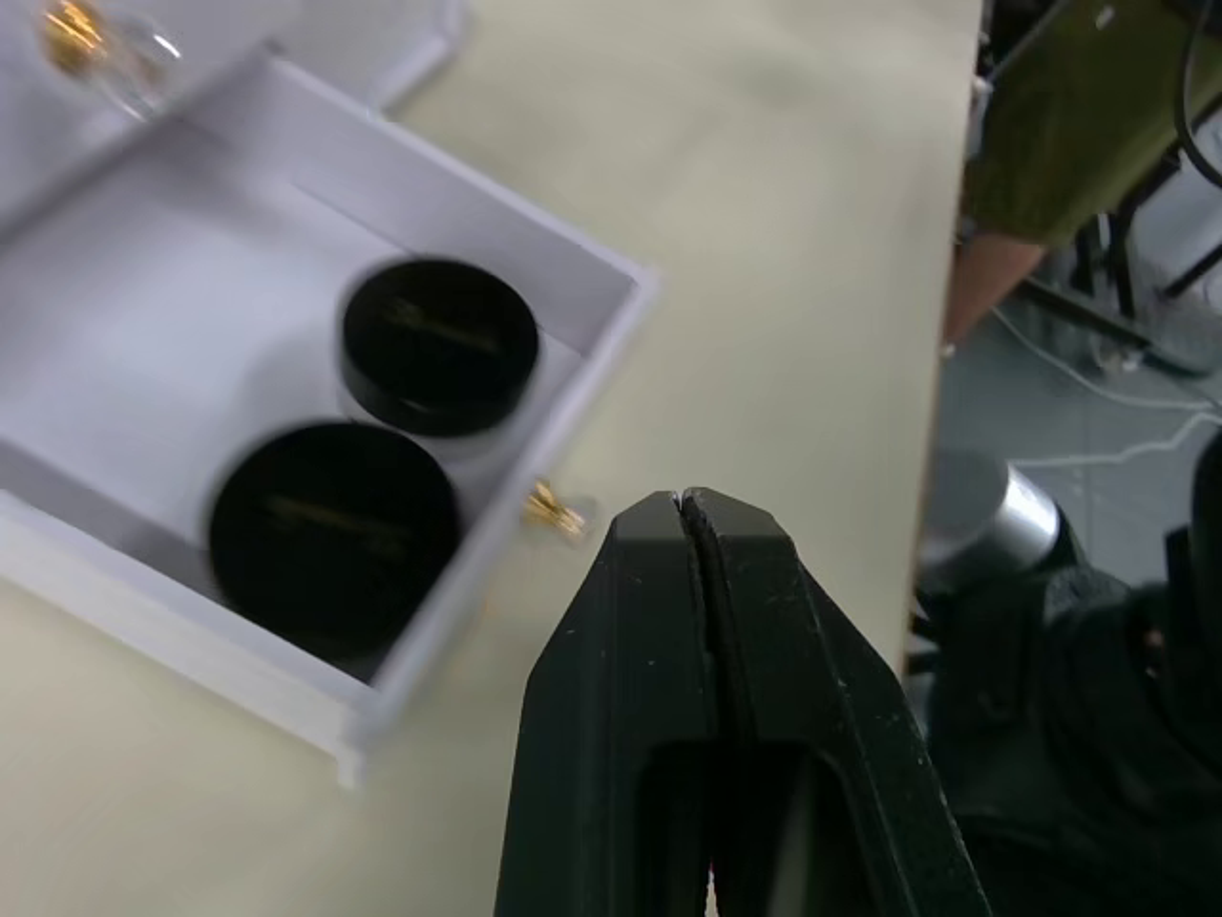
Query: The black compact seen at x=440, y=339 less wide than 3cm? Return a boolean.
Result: false
